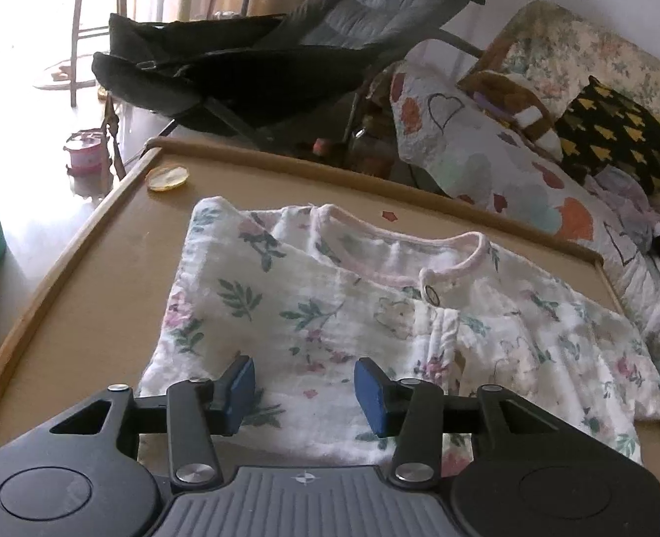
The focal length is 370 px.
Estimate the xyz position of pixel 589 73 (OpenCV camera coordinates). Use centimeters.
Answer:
(88.5, -65.6, 89.4)

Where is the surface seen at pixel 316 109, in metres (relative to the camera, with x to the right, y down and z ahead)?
(-0.025, -0.324, 0.710)

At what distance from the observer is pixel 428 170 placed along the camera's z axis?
99.2 cm

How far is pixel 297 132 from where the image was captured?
1.264 m

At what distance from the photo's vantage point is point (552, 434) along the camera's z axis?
0.065m

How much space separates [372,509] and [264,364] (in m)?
0.120

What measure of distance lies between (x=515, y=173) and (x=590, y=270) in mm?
459

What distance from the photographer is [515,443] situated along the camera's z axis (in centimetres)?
6.4

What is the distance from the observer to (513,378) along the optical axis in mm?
199

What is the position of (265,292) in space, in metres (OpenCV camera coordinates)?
(-0.032, 0.012, 0.185)

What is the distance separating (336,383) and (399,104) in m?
1.032

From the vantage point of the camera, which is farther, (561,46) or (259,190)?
(561,46)

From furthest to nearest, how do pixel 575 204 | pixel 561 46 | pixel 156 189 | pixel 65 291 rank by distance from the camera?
pixel 561 46
pixel 575 204
pixel 156 189
pixel 65 291

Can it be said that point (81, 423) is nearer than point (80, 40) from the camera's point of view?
Yes

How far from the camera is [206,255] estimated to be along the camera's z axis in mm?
181

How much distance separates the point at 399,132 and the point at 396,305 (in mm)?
964

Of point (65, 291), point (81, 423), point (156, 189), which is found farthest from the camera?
point (156, 189)

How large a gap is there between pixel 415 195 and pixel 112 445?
0.302 m

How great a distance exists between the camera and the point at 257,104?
2.073ft

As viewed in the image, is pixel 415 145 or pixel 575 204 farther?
pixel 415 145

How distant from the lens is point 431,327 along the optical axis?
19.8 cm

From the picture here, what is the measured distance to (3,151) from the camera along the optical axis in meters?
0.967

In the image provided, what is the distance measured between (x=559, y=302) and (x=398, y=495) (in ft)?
0.908
